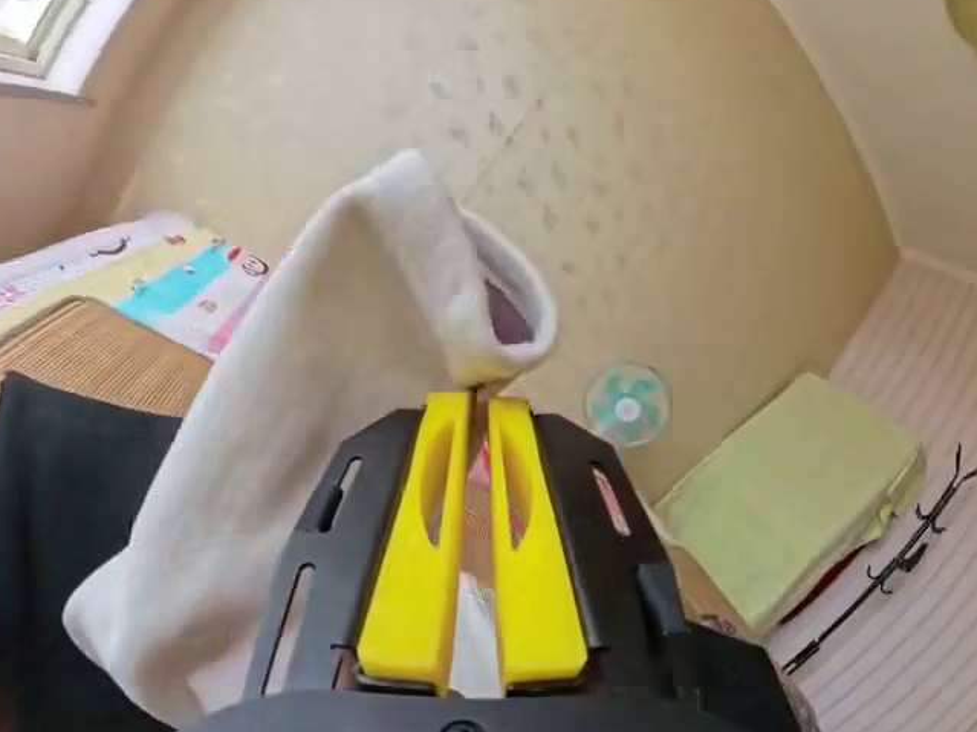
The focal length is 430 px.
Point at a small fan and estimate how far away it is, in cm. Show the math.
Pixel: (627, 405)
Opposite edges: (586, 405), (670, 405)
Span in the image = 670 − 586 = 84 px
True span ≈ 34.9 cm
Depth = focal length × true span / span in the image = 430 × 34.9 / 84 = 178.7 cm
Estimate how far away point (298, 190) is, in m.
1.235
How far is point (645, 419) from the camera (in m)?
1.713
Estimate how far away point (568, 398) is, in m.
1.925
